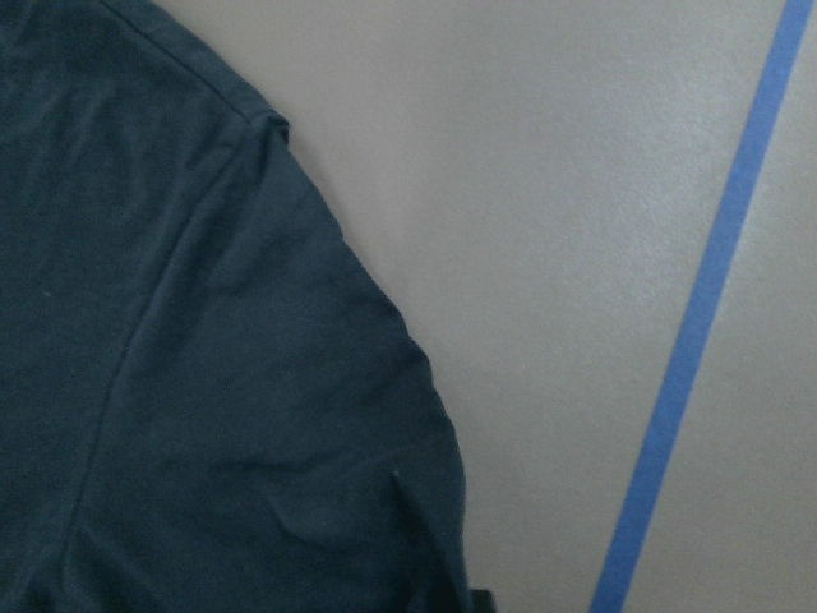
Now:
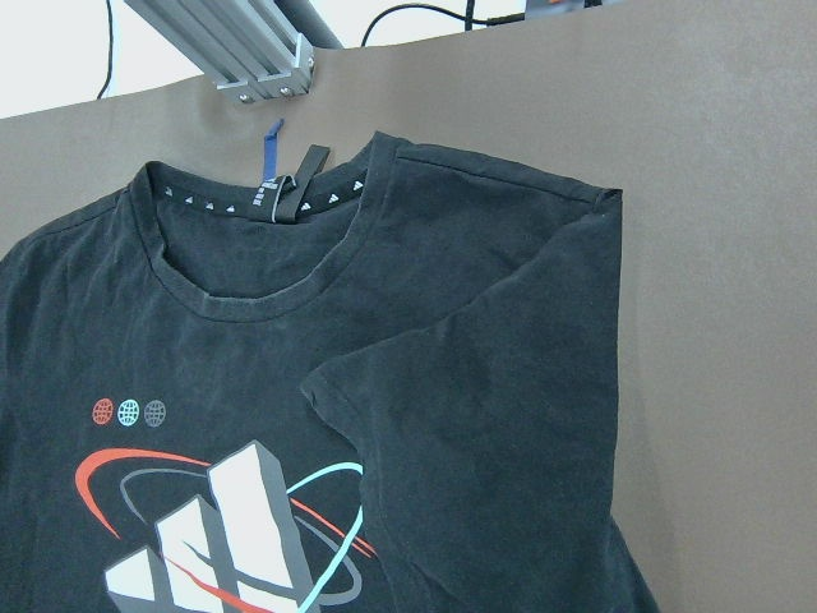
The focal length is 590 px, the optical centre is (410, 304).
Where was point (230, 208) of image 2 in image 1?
out of view
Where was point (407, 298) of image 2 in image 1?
out of view
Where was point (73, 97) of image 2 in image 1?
out of view
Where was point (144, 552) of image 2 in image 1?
out of view
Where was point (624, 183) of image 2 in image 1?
[307, 116]
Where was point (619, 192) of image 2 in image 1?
[286, 123]
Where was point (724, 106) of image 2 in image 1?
[454, 68]
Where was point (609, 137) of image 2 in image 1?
[317, 53]
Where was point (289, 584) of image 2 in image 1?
out of view
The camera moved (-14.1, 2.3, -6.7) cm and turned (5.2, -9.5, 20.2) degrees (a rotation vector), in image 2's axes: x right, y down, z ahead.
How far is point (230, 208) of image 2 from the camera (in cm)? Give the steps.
Same point in image 1: out of view, so can't triangulate
Depth ≈ 41.1 cm
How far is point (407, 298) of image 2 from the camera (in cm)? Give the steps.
Same point in image 1: out of view, so can't triangulate
Depth ≈ 35.3 cm
